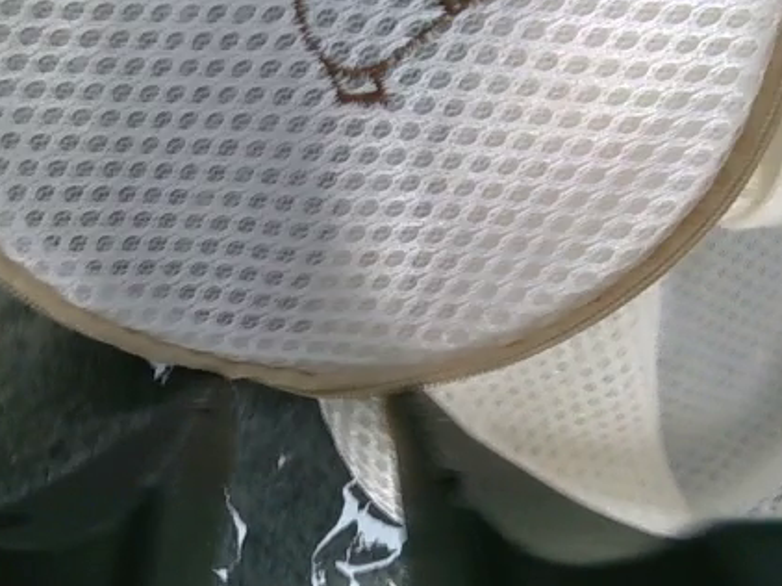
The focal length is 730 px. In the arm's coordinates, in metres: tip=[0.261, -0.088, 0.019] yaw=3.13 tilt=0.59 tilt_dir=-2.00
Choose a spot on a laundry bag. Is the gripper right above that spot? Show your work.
Laundry bag: pixel (354, 127)
Where the gripper would land: (314, 395)
Error right in the image ≈ 0.003 m
Error up in the image ≈ 0.055 m
Image right, in the arm's axes = (cos(yaw), sin(yaw)) = (cos(3.13), sin(3.13)) = (-1.000, 0.012)
Image up, in the arm's axes = (-sin(yaw), cos(yaw)) = (-0.012, -1.000)
Move = error right * image right + error up * image up = 0.003 * (-1.000, 0.012) + 0.055 * (-0.012, -1.000) = (-0.004, -0.055) m
Goal = tip + move = (0.261, -0.088) + (-0.004, -0.055) = (0.257, -0.143) m
Length of the move = sqrt((-0.004)^2 + (-0.055)^2) = 0.055 m
Lined up (within 0.02 m)? 0.055 >= 0.02, so no
